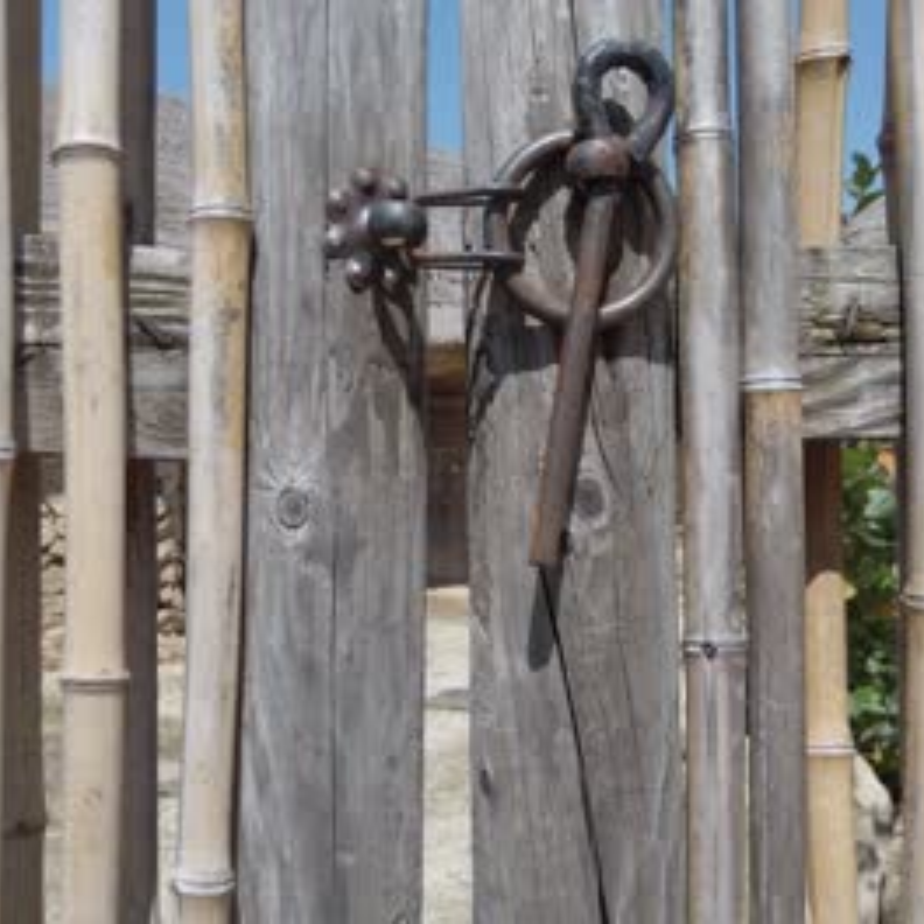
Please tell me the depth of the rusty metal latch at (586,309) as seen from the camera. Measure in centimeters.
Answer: 86.4 centimeters
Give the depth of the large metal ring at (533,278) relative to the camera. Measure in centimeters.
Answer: 88.4 centimeters
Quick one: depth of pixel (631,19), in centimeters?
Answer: 89.4 centimeters
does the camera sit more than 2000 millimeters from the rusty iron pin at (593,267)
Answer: No
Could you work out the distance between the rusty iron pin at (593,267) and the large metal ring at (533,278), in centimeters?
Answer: 3.1 centimeters
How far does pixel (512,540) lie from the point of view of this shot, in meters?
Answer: 0.898 meters
